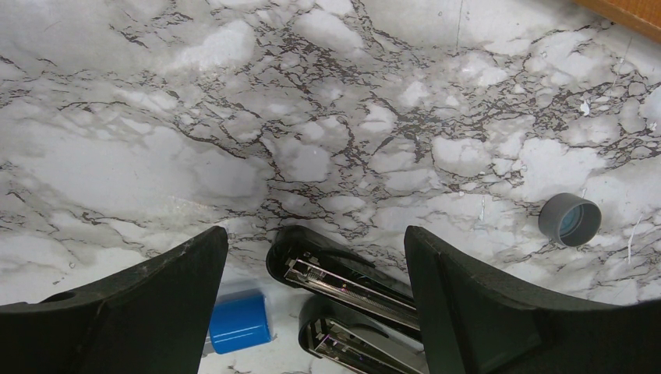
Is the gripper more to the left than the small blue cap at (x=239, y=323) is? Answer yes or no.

no

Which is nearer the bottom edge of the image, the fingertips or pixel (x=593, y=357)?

pixel (x=593, y=357)

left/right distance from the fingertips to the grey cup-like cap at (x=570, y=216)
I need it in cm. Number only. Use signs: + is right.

16.7

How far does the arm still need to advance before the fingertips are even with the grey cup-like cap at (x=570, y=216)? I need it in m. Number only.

0.049

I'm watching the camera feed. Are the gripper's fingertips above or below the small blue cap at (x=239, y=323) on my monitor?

above

